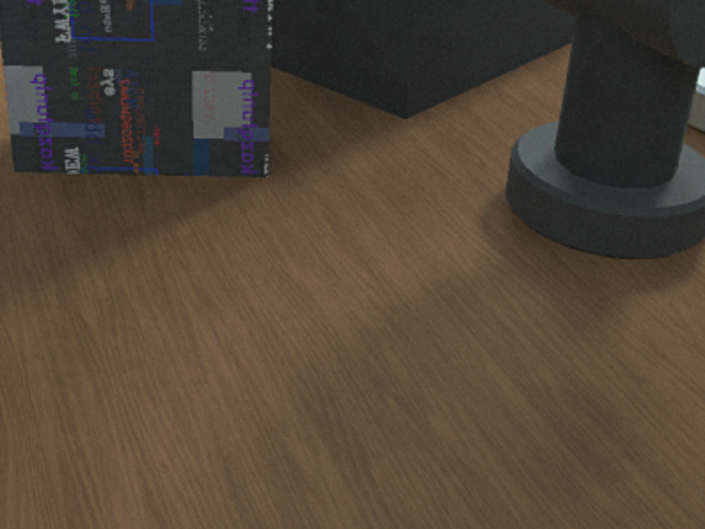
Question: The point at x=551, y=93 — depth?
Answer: 812 mm

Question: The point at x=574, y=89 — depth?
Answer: 600 mm

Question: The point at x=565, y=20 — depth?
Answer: 888 mm

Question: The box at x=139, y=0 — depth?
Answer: 593 mm

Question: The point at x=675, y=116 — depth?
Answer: 588 mm

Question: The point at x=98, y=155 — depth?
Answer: 646 mm

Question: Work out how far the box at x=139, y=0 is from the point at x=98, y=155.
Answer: 107 mm

